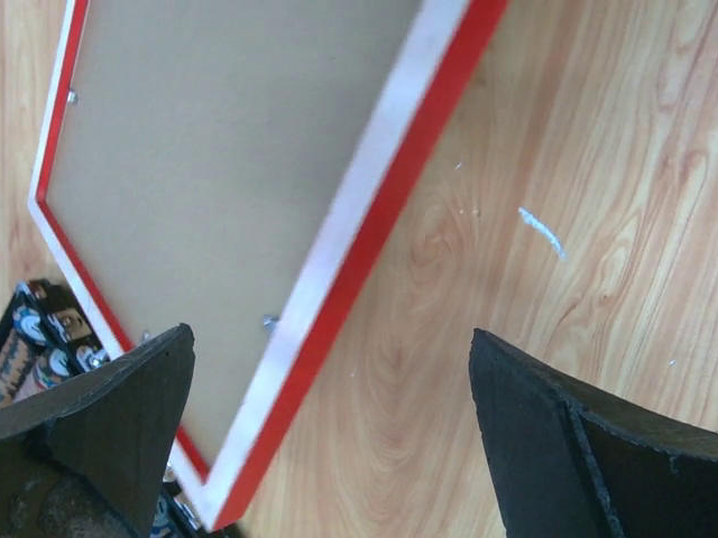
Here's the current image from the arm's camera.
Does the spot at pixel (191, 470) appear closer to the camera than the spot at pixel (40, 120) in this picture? Yes.
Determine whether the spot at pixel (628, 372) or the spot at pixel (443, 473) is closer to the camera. spot at pixel (628, 372)
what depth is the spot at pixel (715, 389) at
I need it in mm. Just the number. 233
